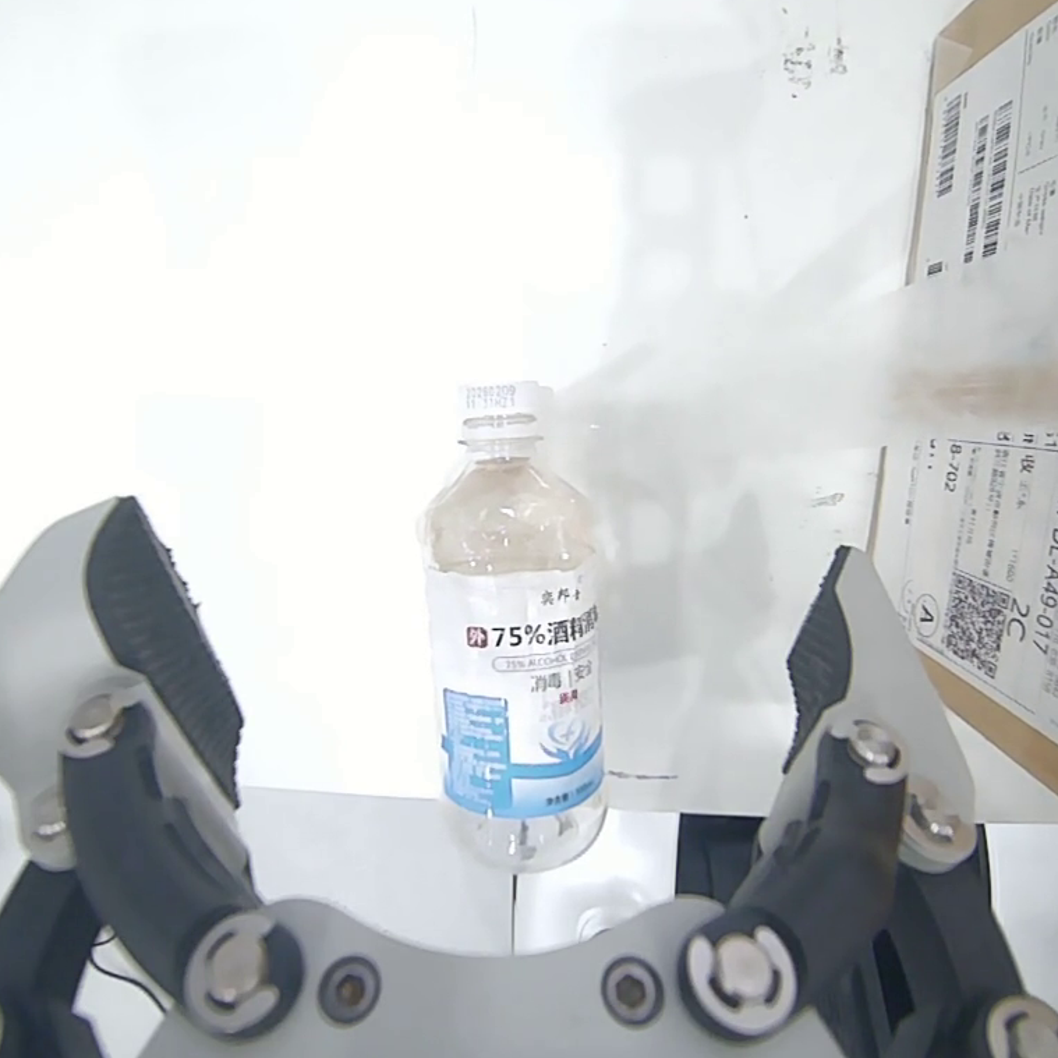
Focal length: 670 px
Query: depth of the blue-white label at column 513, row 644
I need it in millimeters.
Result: 215 millimeters
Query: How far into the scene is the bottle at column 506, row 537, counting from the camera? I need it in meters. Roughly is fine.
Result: 0.21 meters
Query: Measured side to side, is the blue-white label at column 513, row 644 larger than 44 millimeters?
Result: yep
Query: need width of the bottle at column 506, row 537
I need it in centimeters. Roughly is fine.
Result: 6 centimeters
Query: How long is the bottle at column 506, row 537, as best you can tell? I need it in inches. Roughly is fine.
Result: 7 inches
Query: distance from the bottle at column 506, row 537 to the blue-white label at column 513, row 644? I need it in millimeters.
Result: 35 millimeters
